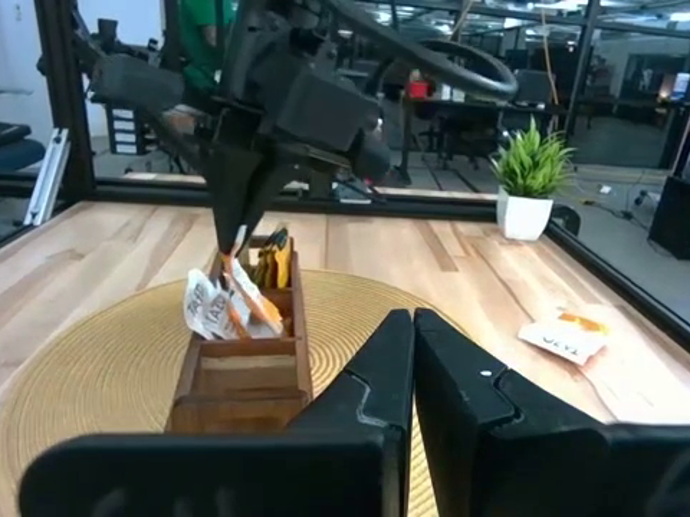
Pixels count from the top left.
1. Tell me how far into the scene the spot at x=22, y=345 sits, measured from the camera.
38 cm.
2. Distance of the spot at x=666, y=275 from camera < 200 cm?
No.
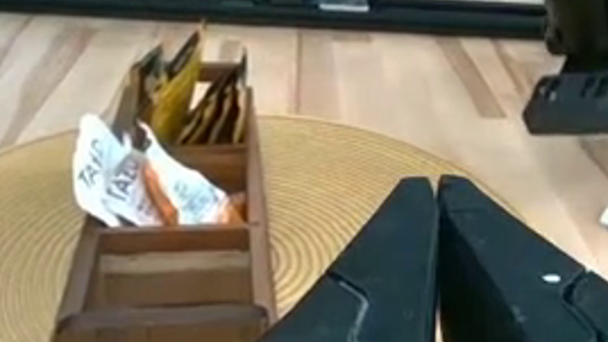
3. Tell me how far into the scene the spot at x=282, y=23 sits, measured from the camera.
75 cm.
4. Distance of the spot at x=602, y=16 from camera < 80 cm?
Yes.
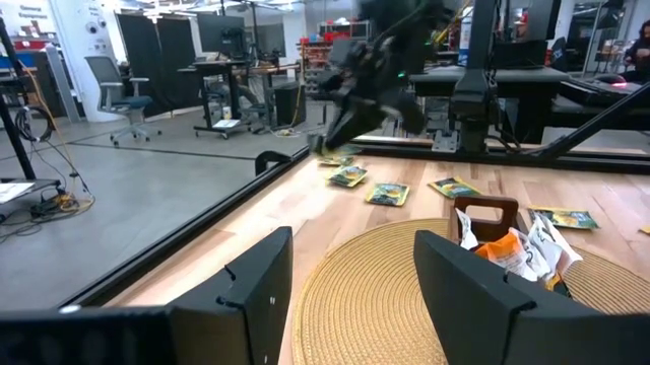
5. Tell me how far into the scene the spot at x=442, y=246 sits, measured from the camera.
9 cm.
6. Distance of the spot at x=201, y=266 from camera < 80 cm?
Yes.
